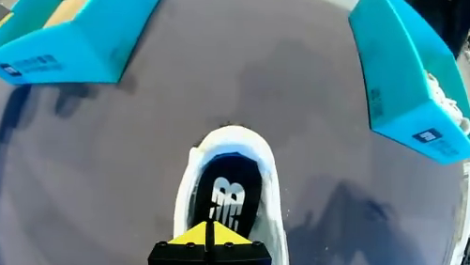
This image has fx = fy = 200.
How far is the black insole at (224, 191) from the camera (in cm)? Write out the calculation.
Actual size ~ 5.3 cm
Opposite edges: (198, 186), (259, 199)
Size in pixels = sqrt((259 - 198)**2 + (199 - 186)**2) = 62 px
Distance from the camera = focal length * actual size / size in pixels = 200 * 5.3 / 62 = 17.1 cm
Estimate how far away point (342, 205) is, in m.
0.23
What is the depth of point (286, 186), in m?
0.24
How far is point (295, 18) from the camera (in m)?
0.30
